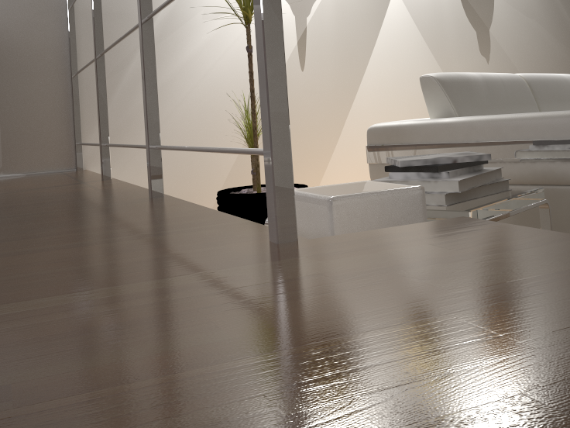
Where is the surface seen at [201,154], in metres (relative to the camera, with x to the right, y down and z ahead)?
(-0.39, -0.28, 3.21)

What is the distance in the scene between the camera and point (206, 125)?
3206 millimetres

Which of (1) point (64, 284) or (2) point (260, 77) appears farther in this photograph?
(2) point (260, 77)

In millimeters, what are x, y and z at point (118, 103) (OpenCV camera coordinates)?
(-753, -496, 3033)

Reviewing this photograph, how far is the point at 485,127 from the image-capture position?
79.1 inches

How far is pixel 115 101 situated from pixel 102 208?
5.60 ft

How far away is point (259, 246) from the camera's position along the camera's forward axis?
35.1 inches

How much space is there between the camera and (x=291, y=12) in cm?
332

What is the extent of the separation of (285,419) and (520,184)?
1.74 meters

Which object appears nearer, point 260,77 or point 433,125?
point 260,77

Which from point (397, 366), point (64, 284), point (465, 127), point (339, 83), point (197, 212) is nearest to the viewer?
point (397, 366)

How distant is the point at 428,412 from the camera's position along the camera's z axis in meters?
0.38

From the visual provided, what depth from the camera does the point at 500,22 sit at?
12.6ft

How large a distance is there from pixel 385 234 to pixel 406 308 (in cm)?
34

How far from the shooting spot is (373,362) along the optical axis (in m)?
0.46

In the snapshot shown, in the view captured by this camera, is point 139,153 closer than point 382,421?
No

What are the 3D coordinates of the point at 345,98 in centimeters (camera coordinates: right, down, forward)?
(31, -60, 348)

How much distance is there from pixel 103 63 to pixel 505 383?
2.05 m

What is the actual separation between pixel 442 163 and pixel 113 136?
1868mm

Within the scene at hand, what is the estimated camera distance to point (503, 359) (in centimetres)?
45

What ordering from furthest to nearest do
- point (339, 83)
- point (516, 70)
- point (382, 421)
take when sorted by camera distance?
point (516, 70) → point (339, 83) → point (382, 421)

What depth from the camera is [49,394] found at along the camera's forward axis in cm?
45

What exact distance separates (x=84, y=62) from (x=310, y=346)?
8.94ft
